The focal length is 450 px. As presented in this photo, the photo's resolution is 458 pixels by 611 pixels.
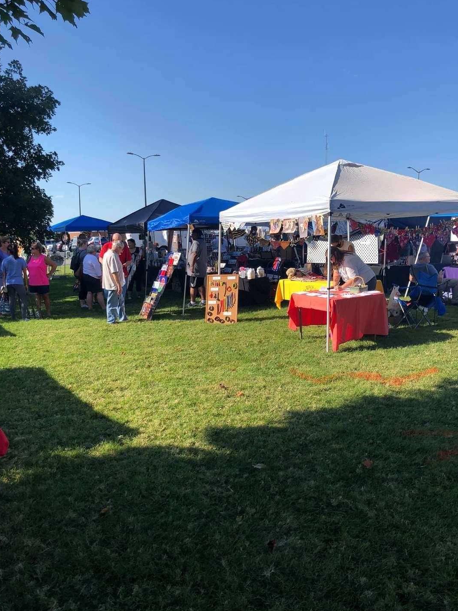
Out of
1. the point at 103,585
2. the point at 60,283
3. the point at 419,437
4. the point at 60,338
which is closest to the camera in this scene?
the point at 103,585

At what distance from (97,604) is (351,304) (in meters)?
5.22

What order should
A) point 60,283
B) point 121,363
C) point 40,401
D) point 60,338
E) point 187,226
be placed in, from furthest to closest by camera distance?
1. point 60,283
2. point 187,226
3. point 60,338
4. point 121,363
5. point 40,401

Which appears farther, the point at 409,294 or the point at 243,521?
the point at 409,294

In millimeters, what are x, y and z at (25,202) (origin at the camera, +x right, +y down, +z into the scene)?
(-5893, -2970, 13118)

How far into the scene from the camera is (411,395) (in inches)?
184

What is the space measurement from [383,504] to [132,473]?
171 cm

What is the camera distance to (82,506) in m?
2.87

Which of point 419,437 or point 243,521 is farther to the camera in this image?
point 419,437

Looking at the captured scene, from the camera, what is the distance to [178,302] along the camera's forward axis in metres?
12.1

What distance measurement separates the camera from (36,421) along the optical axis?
424 centimetres

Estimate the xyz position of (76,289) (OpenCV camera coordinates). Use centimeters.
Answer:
(-504, -52, 1504)

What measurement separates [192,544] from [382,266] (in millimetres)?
12033

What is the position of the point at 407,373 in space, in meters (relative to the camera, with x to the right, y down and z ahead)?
(2.13, 0.81, 5.41)

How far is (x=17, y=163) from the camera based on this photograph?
45.1 ft

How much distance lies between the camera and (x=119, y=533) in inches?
103

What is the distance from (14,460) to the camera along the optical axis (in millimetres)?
3498

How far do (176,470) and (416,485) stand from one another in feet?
5.44

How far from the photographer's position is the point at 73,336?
26.6 feet

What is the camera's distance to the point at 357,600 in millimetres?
2145

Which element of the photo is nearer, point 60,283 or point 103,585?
point 103,585

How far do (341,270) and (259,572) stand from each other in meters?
5.94

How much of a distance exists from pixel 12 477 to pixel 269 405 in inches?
92.0
